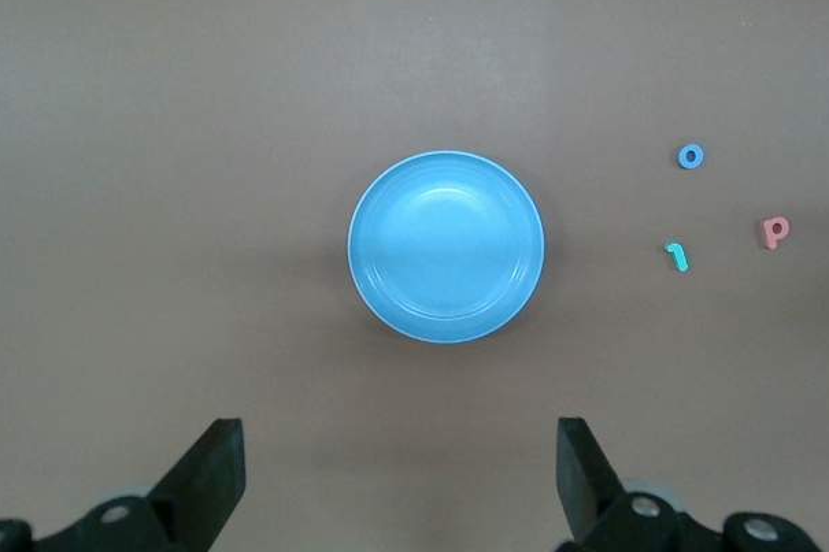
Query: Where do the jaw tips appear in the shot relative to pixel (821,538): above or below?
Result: Above.
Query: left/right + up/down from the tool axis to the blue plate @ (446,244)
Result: Right 20 millimeters; up 12 millimeters.
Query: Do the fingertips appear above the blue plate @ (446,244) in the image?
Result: No.
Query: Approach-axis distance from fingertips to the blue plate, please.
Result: Roughly 392 millimeters.
